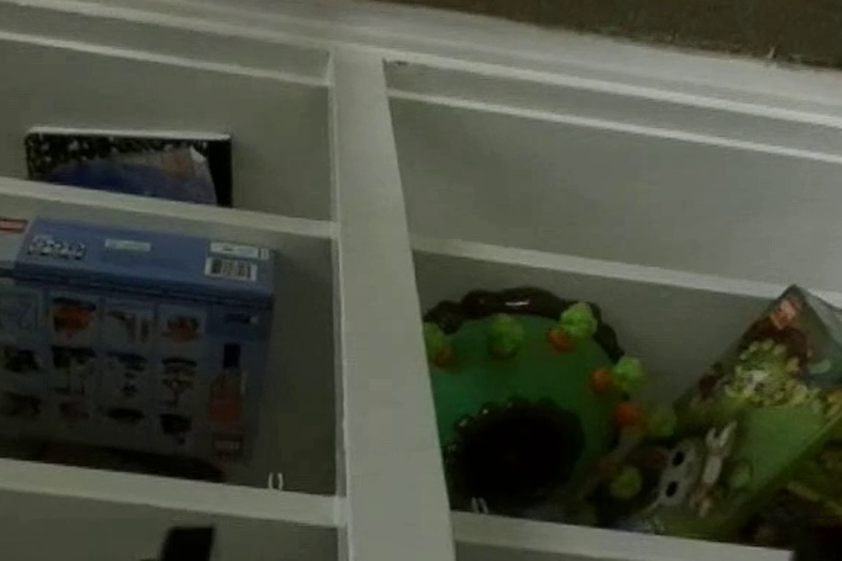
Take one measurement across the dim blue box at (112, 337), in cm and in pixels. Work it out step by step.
Actual span ≈ 14.8 cm
Opposite edges: (100, 445), (125, 230)
Span in pixels = √((125 − 100)² + (445 − 230)²) = 216 px
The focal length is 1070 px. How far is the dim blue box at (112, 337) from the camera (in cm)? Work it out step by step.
Depth = focal length × actual span / span in pixels = 1070 × 14.8 / 216 = 73.3 cm
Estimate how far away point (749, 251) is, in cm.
99.6
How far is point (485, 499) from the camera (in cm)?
74.8
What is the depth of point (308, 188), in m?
1.00
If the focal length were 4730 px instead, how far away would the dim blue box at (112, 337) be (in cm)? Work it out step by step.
Depth = focal length × actual span / span in pixels = 4730 × 14.8 / 216 = 324.1 cm
